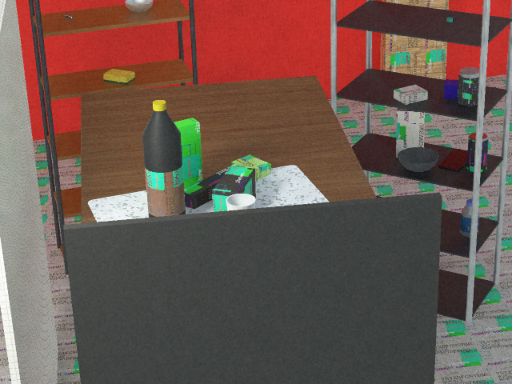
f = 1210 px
Question: I want the depth gap: how far behind the point at (98, 268) is the bottle near (163, 164)? Tell me briefly.
Answer: Just about 0.40 m.

Question: The point at (433, 242) is how far from the camera? Tell me briefly.
Answer: It's 2.43 m away.

Question: Looking at this photo, what's the depth of the point at (213, 300)? Tell me briefly.
Answer: I'd estimate 2.42 m.

Question: Give the depth of the point at (106, 340) relative to the camera. Tell me briefly.
Answer: Looks like 2.43 m.

Question: Which of the point at (309, 306) and the point at (252, 172) is the camera farther from? Tell me briefly.
Answer: I'd go with the point at (252, 172).

Question: Tell me the distance between the bottle near (163, 164) and the point at (399, 142). Tell me briefly.
Answer: 1.53 m or so.

Question: Estimate the distance from the camera to the point at (399, 142). Tell me briefly.
Answer: Close to 4.12 m.

